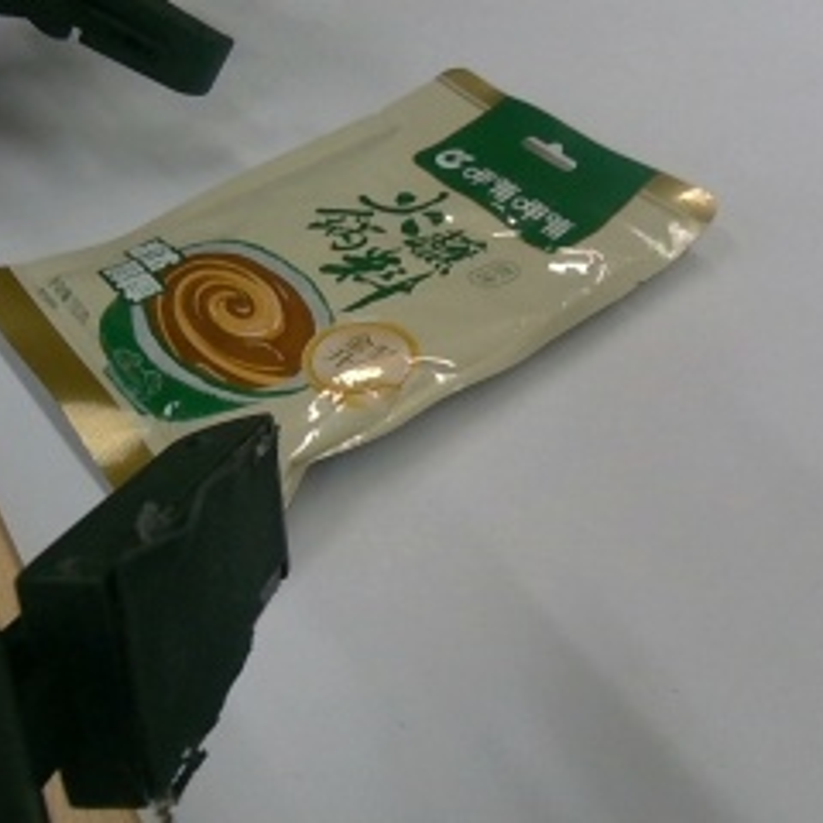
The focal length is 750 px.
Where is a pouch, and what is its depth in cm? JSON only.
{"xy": [334, 289], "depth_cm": 21.1}
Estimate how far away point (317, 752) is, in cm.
15.0
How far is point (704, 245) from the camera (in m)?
0.25
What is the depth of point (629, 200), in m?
0.24
